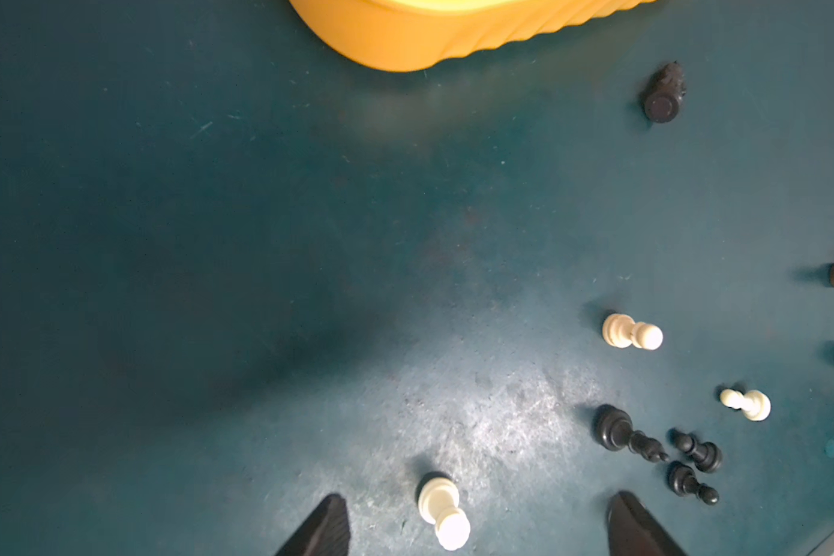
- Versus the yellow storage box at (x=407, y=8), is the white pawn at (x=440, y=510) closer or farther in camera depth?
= farther
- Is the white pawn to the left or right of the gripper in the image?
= left
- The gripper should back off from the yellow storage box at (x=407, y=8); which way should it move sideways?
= right
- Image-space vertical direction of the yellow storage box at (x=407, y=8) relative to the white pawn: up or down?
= up
